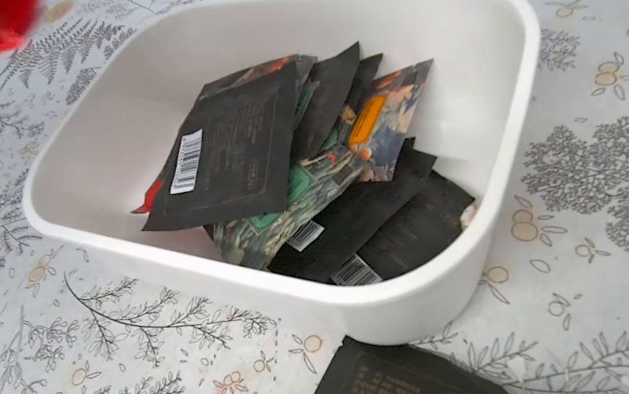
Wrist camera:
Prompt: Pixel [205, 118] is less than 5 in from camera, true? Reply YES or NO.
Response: NO

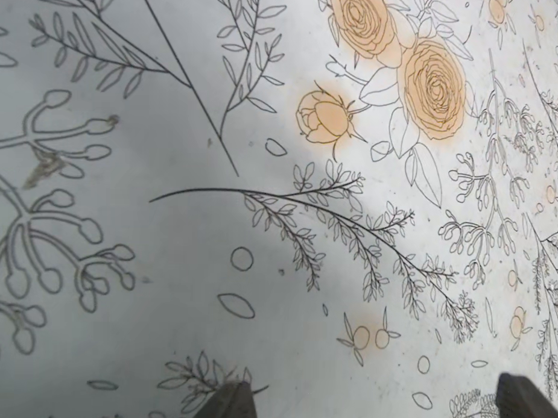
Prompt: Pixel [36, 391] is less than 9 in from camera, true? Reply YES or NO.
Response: YES

